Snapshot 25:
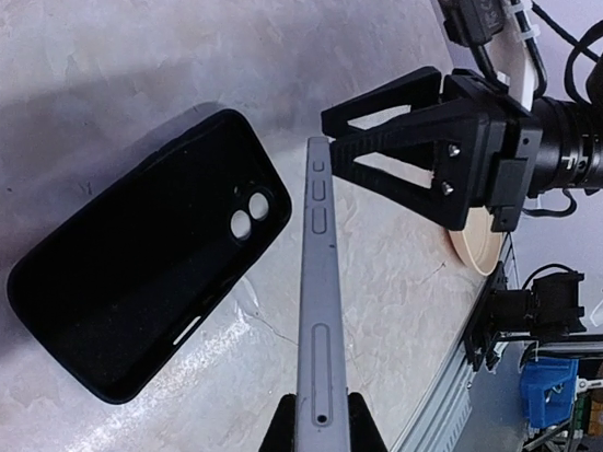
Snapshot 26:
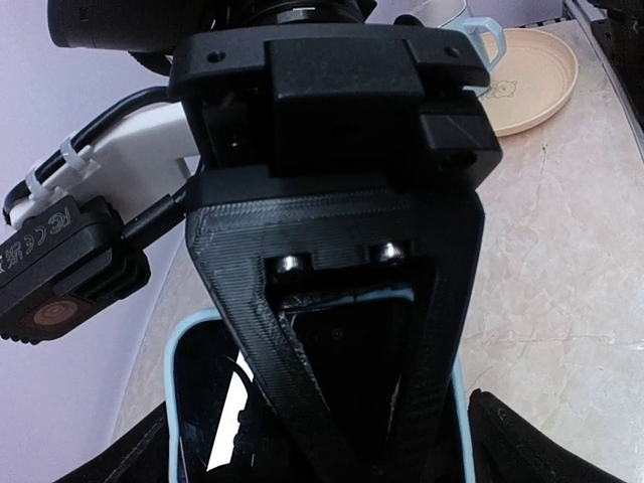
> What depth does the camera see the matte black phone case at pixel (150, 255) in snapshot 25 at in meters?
0.170
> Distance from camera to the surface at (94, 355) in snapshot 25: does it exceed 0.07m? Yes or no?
Yes
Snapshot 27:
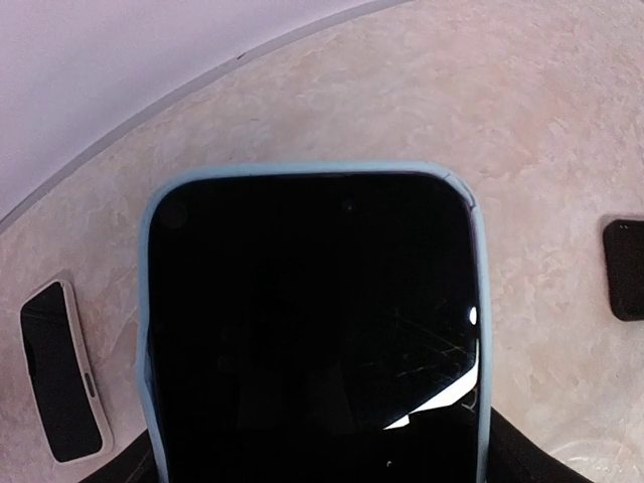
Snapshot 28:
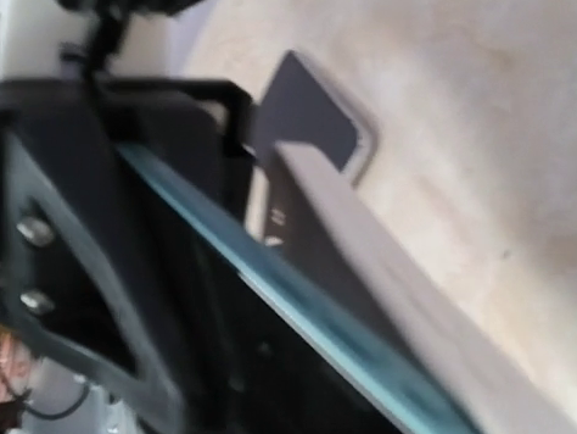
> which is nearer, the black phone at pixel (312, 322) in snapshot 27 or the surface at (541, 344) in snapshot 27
black phone at pixel (312, 322) in snapshot 27
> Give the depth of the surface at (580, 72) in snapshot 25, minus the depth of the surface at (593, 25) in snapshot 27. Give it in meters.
0.187
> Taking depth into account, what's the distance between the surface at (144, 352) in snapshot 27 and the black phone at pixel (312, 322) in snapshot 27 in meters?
0.033
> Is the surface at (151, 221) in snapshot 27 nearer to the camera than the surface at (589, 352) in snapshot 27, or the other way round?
surface at (151, 221) in snapshot 27
